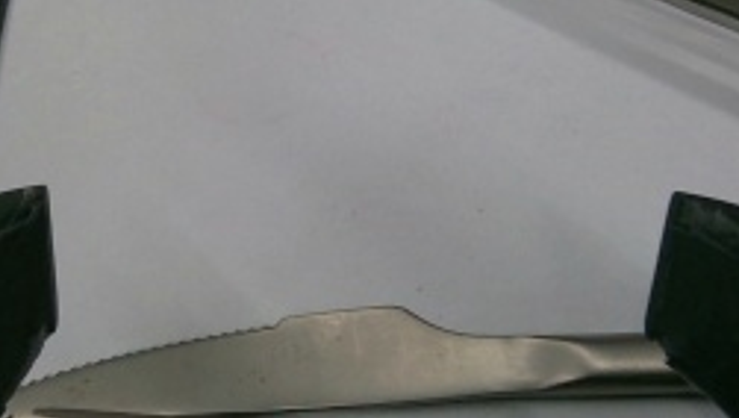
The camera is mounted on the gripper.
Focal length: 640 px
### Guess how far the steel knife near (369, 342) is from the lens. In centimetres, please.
13.4 cm

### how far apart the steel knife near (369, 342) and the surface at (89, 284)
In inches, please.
2.6 in

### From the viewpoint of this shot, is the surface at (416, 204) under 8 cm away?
no

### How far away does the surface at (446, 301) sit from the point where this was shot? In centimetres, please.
14.0 cm

